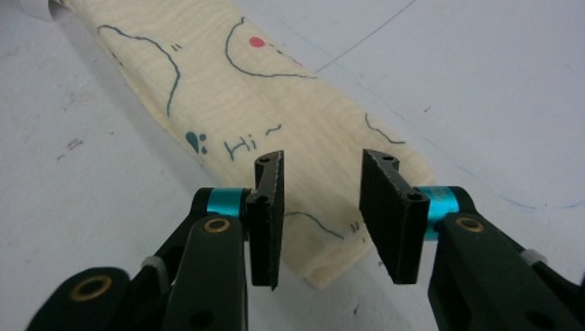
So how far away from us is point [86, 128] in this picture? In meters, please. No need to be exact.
0.16 m

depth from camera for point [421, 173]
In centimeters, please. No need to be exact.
10 cm

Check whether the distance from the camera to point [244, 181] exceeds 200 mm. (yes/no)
no

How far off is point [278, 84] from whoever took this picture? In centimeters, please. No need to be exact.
13 cm

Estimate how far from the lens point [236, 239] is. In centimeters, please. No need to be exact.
6 cm

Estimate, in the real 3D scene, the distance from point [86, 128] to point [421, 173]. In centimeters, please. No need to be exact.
17 cm

